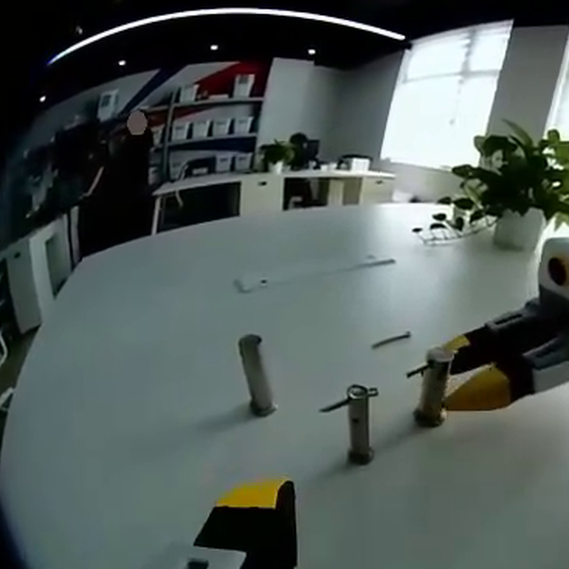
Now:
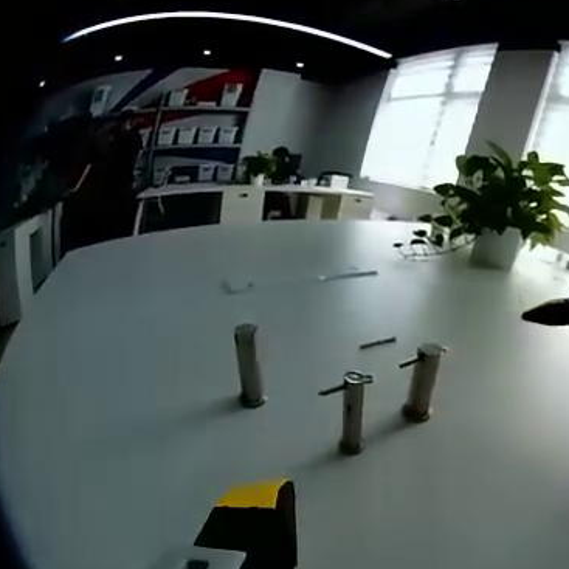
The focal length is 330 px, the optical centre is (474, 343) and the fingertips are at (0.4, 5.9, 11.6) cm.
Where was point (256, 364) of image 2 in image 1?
[263, 373]
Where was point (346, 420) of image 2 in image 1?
[353, 432]
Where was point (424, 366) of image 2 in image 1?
[433, 372]
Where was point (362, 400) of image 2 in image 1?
[367, 413]
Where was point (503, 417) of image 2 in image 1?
[519, 419]
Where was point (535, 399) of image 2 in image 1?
[555, 396]
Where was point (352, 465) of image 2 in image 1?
[361, 474]
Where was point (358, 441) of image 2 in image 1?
[367, 450]
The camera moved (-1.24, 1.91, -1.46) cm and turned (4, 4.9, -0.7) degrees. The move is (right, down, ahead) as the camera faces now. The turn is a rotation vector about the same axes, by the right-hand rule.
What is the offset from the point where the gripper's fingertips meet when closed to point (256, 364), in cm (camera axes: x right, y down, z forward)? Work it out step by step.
Same point in image 1: (263, 373)
Lens distortion: large, but it has little effect on this depth
Without the rotation = (263, 373) rotated by (-4, -4.9, 0.7) degrees = (218, 396)
Parallax in x = 218 - 256 = -38 px
Pixels from centre = 218 - 474 = -256 px
Depth = (focal length · move right - pixels from centre · move ahead) / parallax = (330 · (-1.24) - (-256) · (-1.46)) / (-38) = (-409.2 - 373.76) / (-38) = -782.96 / (-38) = 20.6 cm
Right of the camera ≈ -16.3 cm
Down from the camera ≈ 1.5 cm
Offset = (right, down, depth) - fingertips = (-16.3, 1.5, 20.6) - (0.4, 5.9, 11.6) = (-16.7, -4.4, 9.0) cm
Between the fingers? no
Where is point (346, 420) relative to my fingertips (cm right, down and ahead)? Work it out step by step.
Same point in image 1: (353, 432)
Lens distortion: small
Without the rotation = (353, 432) rotated by (-4, -4.9, 0.7) degrees = (315, 459)
Parallax in y = 459 - 420 = 39 px
Pixels from centre = 459 - 343 = 116 px
Depth = (focal length · move down - pixels from centre · move ahead) / parallax = (330 · 1.91 - 116 · (-1.46)) / 39 = (630.3 - (-169.36)) / 39 = 799.66 / 39 = 20.5 cm
Right of the camera ≈ -8.6 cm
Down from the camera ≈ 5.2 cm
Offset = (right, down, depth) - fingertips = (-8.6, 5.2, 20.5) - (0.4, 5.9, 11.6) = (-9.0, -0.7, 8.9) cm
Between the fingers? no
